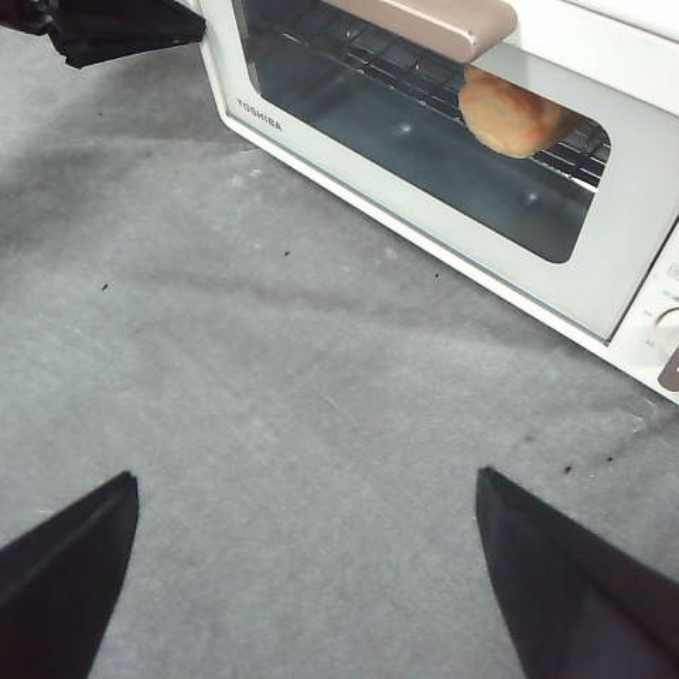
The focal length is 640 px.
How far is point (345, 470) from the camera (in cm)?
34.7
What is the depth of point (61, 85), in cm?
54.8
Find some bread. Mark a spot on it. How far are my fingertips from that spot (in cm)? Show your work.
Where the fingertips would meet: pixel (310, 490), depth ≈ 12.3 cm
Bread: pixel (518, 123), depth ≈ 28.9 cm
Ahead = object depth - fingertip depth = 28.9 - 12.3 = 16.6 cm
Right of the fingertips ≈ 9.5 cm
Down from the fingertips ≈ -12.6 cm
Straight-line distance = √(ahead² + right² + down²) = √(16.6² + 9.5² + (-12.6)²) = 22.9 cm
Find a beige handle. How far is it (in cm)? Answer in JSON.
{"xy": [459, 28], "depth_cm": 22.6}
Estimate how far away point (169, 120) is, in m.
0.51
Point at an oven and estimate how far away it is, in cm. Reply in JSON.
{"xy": [610, 232], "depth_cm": 27.6}
